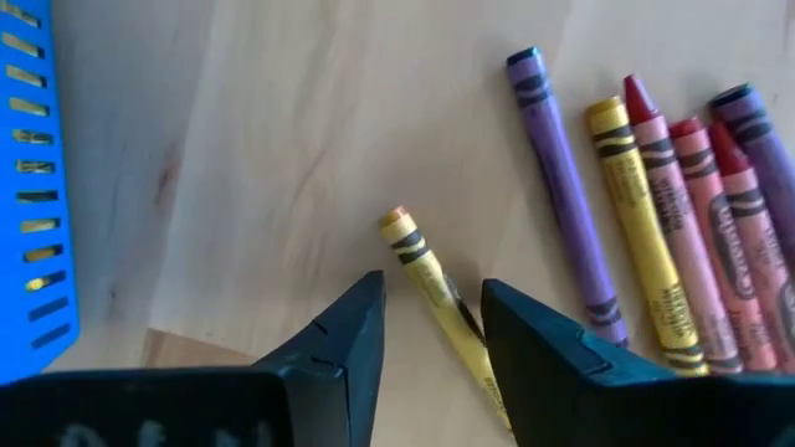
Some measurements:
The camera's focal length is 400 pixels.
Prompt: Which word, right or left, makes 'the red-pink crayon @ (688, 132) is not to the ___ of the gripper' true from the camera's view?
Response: left

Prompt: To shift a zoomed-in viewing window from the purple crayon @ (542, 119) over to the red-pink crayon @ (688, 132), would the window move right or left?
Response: right

